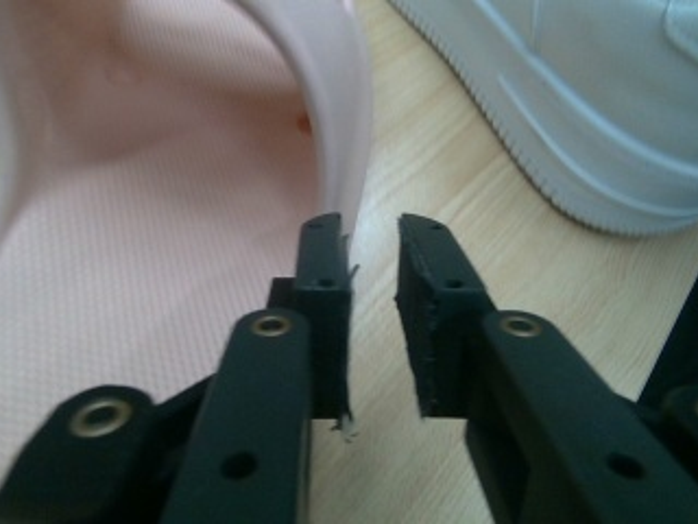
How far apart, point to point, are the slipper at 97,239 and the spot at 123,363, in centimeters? 4 centimeters.
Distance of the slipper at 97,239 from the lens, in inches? 6 inches.
